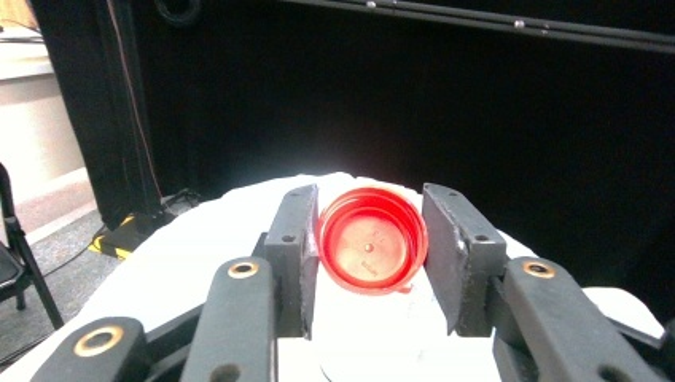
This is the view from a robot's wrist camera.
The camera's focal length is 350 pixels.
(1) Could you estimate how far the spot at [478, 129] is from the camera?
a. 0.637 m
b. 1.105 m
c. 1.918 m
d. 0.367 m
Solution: b
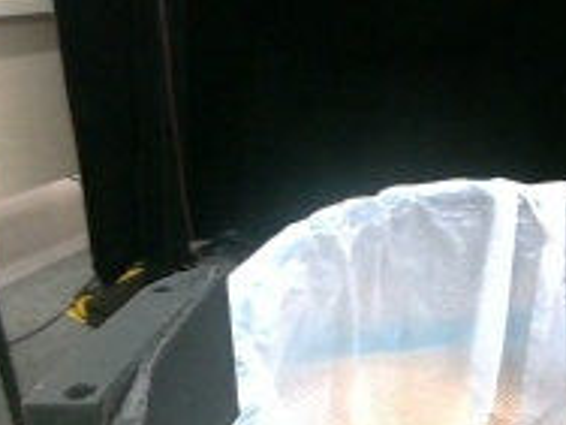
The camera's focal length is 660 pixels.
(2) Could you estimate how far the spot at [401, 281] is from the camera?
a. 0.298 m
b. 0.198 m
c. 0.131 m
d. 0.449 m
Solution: a
